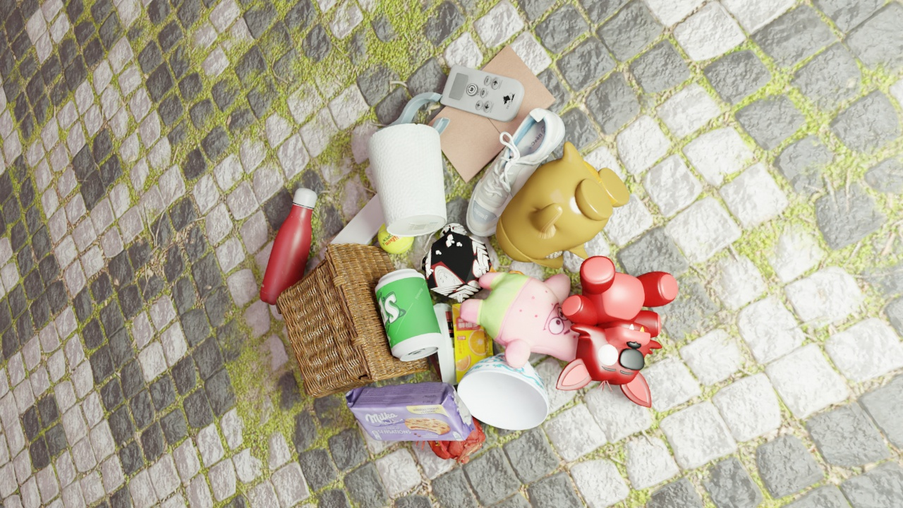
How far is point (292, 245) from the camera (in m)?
1.26
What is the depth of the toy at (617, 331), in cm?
94.5
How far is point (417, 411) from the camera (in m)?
1.01
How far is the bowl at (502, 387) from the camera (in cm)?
102.7
